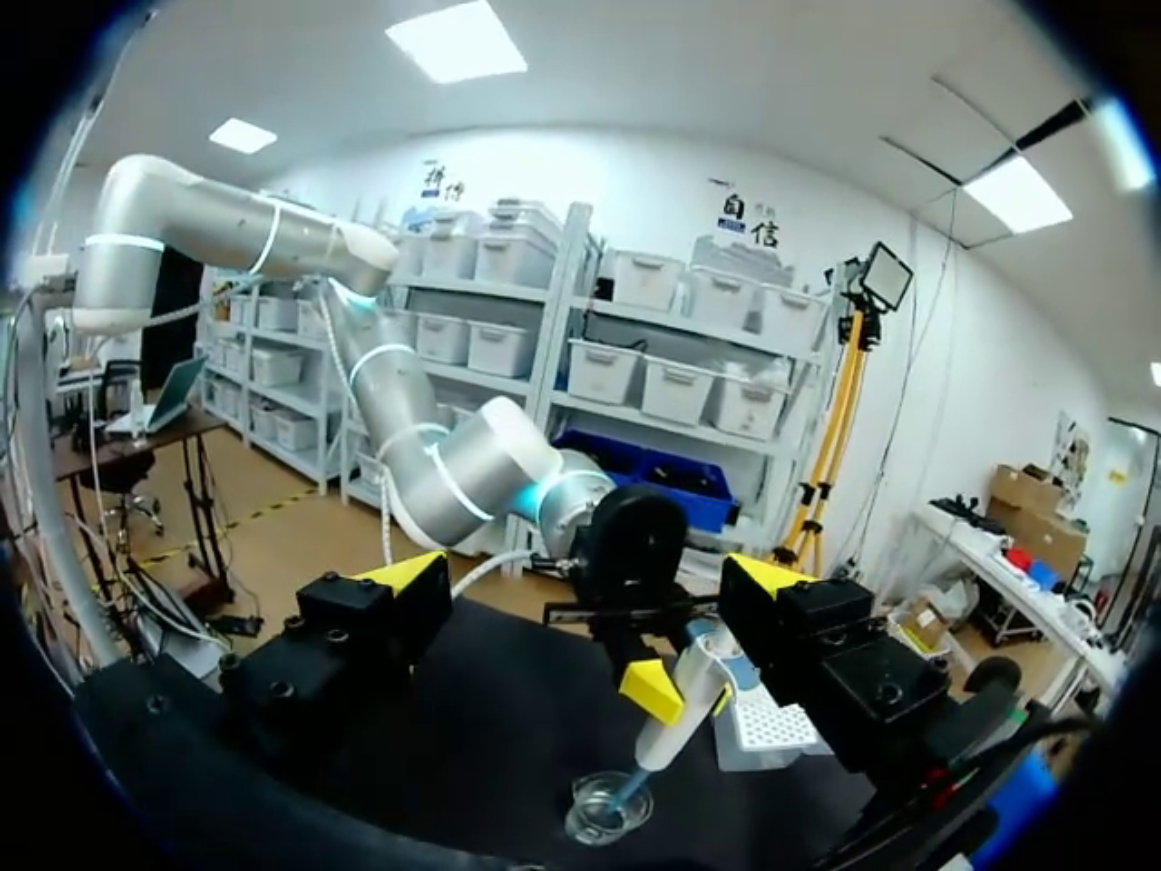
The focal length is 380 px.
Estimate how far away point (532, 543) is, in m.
1.752
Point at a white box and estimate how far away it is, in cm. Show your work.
Location: (501, 349)
Endpoints: (497, 375), (503, 325)
Apparent size = sqrt((503 - 497)**2 + (375 - 325)**2) = 50 px
Real size ~ 23.4 cm
Distance from the camera = focal length * real size / apparent size = 380 * 23.4 / 50 = 177.8 cm
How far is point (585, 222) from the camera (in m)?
1.506
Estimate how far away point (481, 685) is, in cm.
38.4
